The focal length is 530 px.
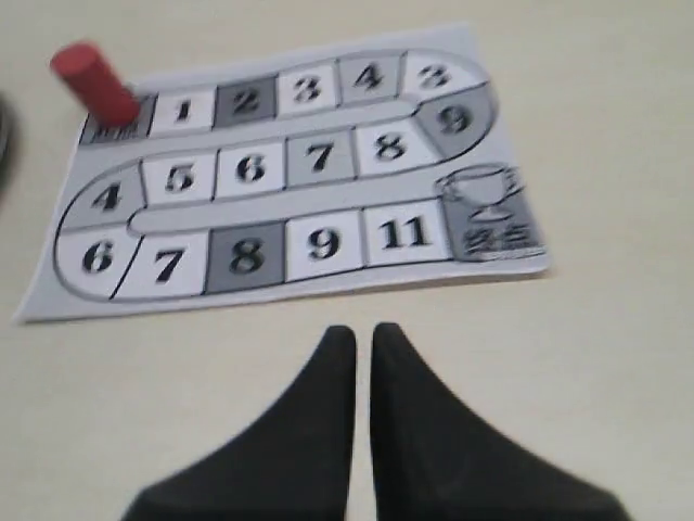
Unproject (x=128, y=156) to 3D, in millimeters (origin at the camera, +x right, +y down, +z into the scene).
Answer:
(-151, -57, 374)

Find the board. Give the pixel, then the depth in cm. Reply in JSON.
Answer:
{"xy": [294, 175], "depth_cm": 34.1}

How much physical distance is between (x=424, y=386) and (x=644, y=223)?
24.7 centimetres

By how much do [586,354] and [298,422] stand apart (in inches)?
8.43

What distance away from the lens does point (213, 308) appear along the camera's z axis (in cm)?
29.4

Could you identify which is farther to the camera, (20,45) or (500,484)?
(20,45)

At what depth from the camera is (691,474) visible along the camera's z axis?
21.8 centimetres

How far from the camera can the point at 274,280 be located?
0.977 feet

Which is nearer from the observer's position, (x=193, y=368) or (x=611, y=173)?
(x=193, y=368)

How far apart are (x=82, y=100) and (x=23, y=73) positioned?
5.30 inches

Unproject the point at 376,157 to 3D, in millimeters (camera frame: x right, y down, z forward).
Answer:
(20, -52, 339)

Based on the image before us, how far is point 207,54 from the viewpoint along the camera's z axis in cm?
43.0

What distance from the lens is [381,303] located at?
0.281 meters

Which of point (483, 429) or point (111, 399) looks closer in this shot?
point (483, 429)

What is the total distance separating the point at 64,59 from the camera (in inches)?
14.10

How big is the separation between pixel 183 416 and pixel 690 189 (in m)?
0.290

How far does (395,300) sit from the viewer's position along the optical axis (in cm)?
28.1

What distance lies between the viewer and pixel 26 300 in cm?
31.6
